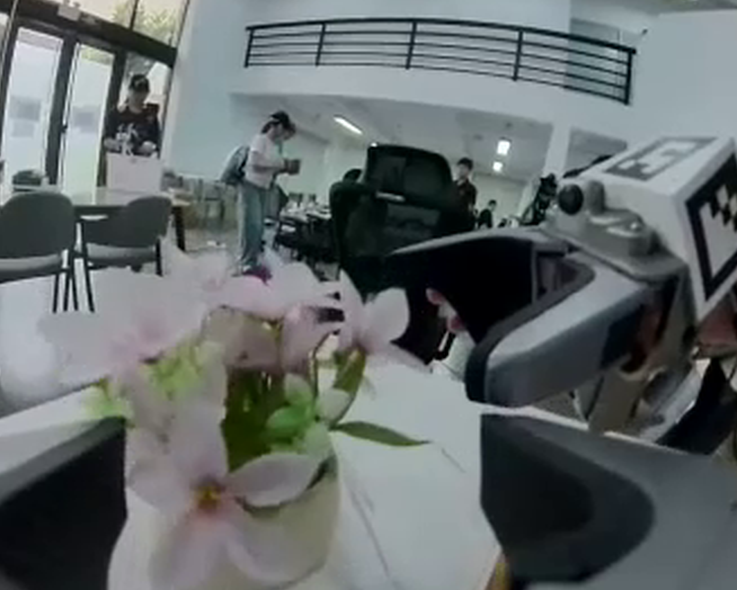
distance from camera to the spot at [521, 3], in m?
3.524 metres.
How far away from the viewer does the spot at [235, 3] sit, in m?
4.094 metres.
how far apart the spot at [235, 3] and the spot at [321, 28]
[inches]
62.5 inches.
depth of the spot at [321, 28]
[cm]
429.2 centimetres.
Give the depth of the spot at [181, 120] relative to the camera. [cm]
410.5 centimetres.
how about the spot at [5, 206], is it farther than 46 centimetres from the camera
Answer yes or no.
Yes.
